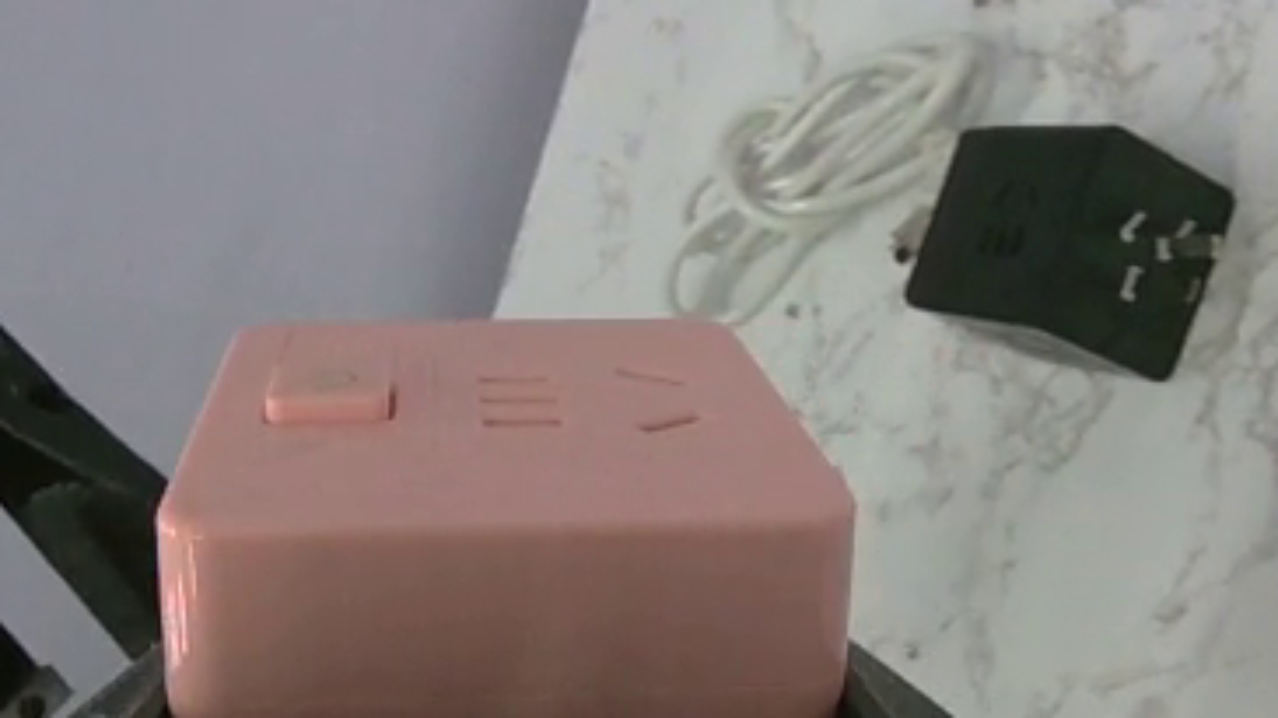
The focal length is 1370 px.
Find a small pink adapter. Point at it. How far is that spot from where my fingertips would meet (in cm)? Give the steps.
Where the fingertips would meet: pixel (515, 660), depth ≈ 14.9 cm
Small pink adapter: pixel (505, 579), depth ≈ 11.0 cm
Ahead = object depth - fingertip depth = 11.0 - 14.9 = -3.9 cm
Right of the fingertips ≈ 0.0 cm
Down from the fingertips ≈ -1.2 cm
Total distance = √(ahead² + right² + down²) = √((-3.9)² + 0.0² + (-1.2)²) = 4.1 cm
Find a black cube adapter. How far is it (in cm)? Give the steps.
Location: (1073, 239)
Opposite edges: (943, 191), (1207, 285)
Span in pixels = √((1207 - 943)² + (285 - 191)²) = 280 px
Physical span ≈ 8.0 cm
Distance = focal length · physical span / span in pixels = 1370 · 8.0 / 280 = 39.1 cm
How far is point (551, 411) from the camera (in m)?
0.131
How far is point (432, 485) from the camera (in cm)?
11.5
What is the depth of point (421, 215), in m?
0.857
